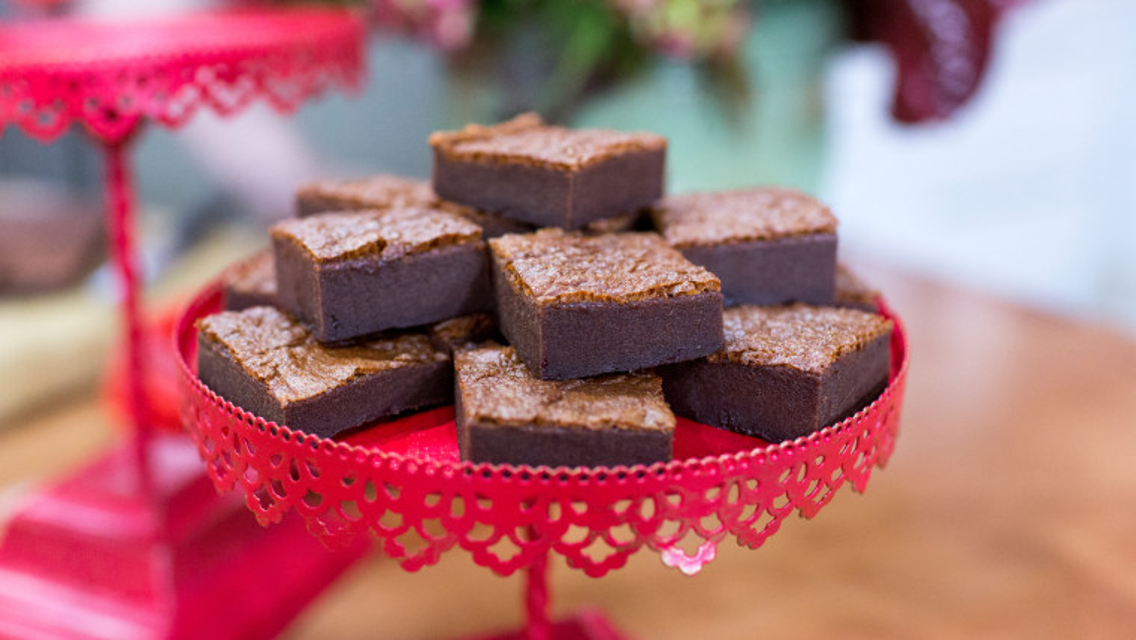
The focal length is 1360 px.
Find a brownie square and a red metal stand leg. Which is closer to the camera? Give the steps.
Brownie square: at (317, 373), depth ≈ 33.3 cm
Red metal stand leg: at (129, 293), depth ≈ 47.0 cm
Depths: 33.3 < 47.0
Closer to the camera: brownie square
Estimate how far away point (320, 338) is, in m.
0.35
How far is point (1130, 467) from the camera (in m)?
0.62
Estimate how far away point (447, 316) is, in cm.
36.2
